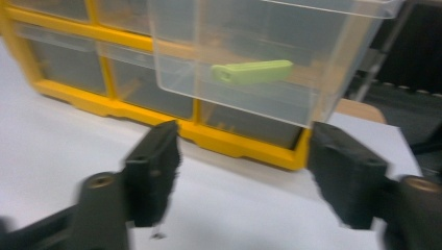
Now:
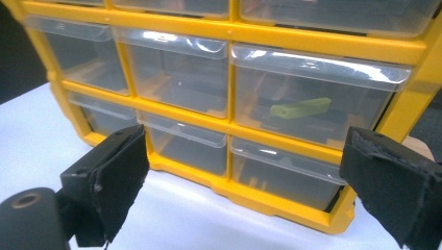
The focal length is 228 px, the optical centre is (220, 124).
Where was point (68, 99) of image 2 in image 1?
[14, 32]
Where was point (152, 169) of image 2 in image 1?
[114, 116]
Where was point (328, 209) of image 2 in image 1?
[292, 147]
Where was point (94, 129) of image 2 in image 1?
[49, 77]
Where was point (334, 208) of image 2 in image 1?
[296, 146]
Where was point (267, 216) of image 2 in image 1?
[234, 159]
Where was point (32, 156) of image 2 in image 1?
out of view
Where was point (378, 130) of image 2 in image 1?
hidden
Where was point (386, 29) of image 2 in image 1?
out of view
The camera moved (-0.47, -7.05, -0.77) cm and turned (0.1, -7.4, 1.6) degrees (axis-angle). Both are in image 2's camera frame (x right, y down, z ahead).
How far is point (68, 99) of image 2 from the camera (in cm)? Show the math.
In image 1: (14, 32)
Lens distortion: small
Corrected for the turn = (14, 32) rotated by (-0.1, 7.4, -1.6) degrees = (60, 46)
Disparity in y = 46 - 99 = -53 px
Pixels from centre = 46 - 124 = -78 px
Depth = (focal length * move down - pixels from centre * move ahead) / disparity = (228 * (-7.05) - (-78) * (-0.77)) / (-53) = (-1607.4 - 60.06) / (-53) = -1667.46 / (-53) = 31.5 cm
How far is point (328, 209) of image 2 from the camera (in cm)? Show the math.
In image 1: (292, 147)
Lens distortion: small
Corrected for the turn = (292, 147) rotated by (-0.1, 7.4, -1.6) degrees = (327, 146)
Disparity in y = 146 - 209 = -63 px
Pixels from centre = 146 - 124 = 22 px
Depth = (focal length * move down - pixels from centre * move ahead) / disparity = (228 * (-7.05) - 22 * (-0.77)) / (-63) = (-1607.4 - (-16.94)) / (-63) = -1590.46 / (-63) = 25.2 cm
